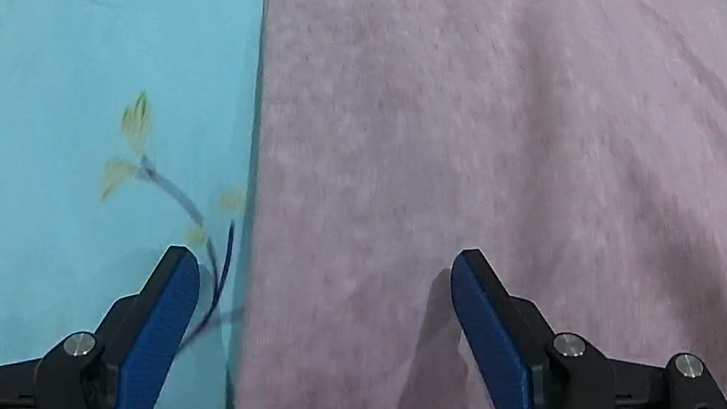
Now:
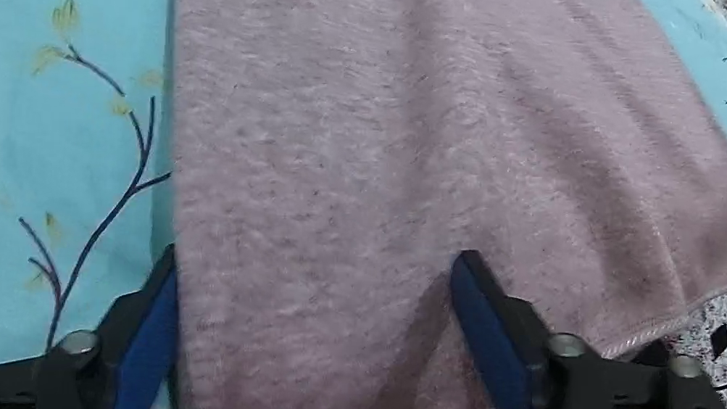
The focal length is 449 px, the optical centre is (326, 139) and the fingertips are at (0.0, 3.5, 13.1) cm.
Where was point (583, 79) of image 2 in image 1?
[706, 161]
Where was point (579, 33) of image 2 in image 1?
[703, 101]
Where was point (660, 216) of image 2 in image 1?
out of view
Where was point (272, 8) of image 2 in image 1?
[374, 112]
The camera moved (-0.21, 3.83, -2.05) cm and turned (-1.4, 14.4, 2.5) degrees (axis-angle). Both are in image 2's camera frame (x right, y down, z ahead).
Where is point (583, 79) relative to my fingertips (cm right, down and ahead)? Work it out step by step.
Same point in image 1: (706, 161)
Lens distortion: too large to triangulate
Depth by eye: about 24.5 cm
Right of the camera: about 16.0 cm
Down from the camera: about -3.7 cm
Offset = (right, down, depth) - fingertips = (16.0, -3.7, 24.5) - (0.0, 3.5, 13.1) = (16.0, -7.2, 11.4) cm
Would the fingertips close on that exact spot? no
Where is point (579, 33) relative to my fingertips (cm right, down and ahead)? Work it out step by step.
Same point in image 1: (703, 101)
Lens distortion: too large to triangulate
Depth by eye: about 27.9 cm
Right of the camera: about 18.2 cm
Down from the camera: about -7.6 cm
Offset = (right, down, depth) - fingertips = (18.2, -7.6, 27.9) - (0.0, 3.5, 13.1) = (18.2, -11.1, 14.8) cm
Would the fingertips close on that exact spot? no
